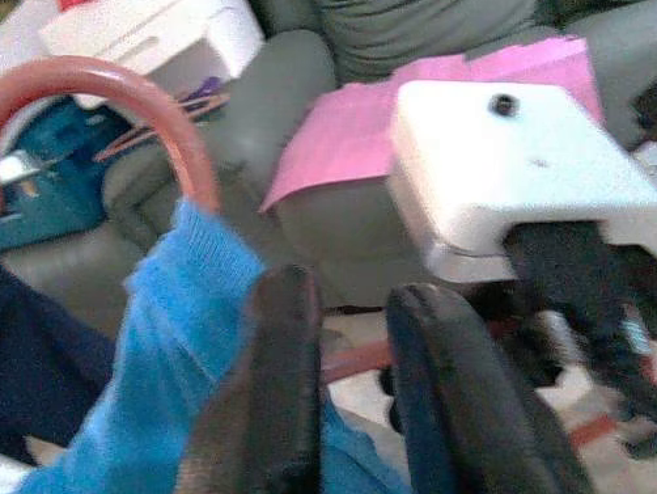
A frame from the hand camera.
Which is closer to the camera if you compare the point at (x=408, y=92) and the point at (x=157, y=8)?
the point at (x=408, y=92)
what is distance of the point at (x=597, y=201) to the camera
approximately 132 mm
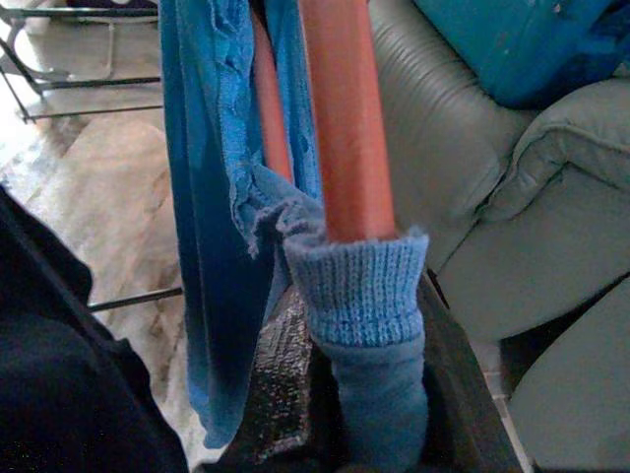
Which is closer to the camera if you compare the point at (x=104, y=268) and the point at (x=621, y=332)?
the point at (x=621, y=332)
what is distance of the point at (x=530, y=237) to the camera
approximately 565 mm
